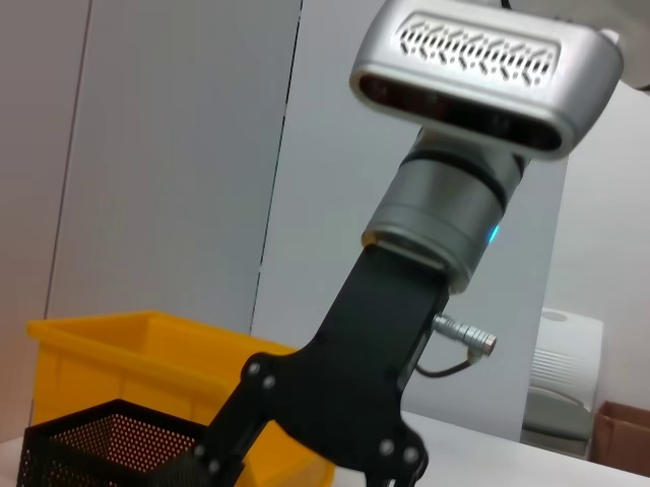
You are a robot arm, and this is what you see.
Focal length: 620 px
Now find how far the holder at <103, 446> is from point <598, 151>. A rough figure will do. 2299mm
depth of point <598, 151>
A rough figure will do. 2290mm
How far is the holder at <103, 446> from me, looking through this camera? A rough figure will do. 351mm
Does the camera see point <116, 322> from a shorter distance than point <132, 417>? True or false? false
